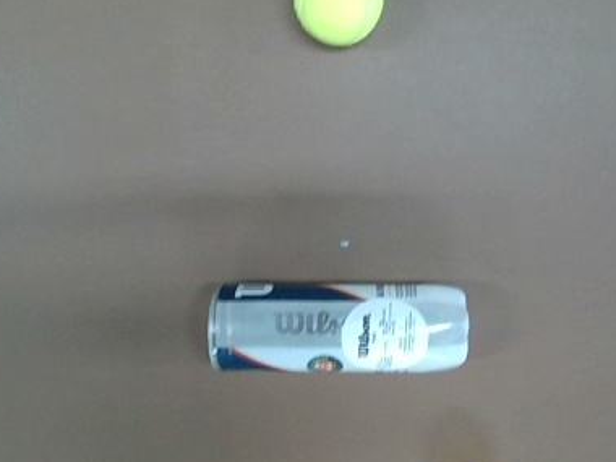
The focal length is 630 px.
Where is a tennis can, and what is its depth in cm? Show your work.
Pixel: (337, 328)
Edge pixels: (208, 327), (469, 327)
Size in the image = 469 - 208 = 261 px
Real size ≈ 21.0 cm
Depth = focal length · real size / size in the image = 630 · 21.0 / 261 = 50.7 cm
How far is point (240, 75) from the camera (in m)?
0.52
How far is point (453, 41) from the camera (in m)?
0.52
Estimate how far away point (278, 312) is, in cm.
50.5
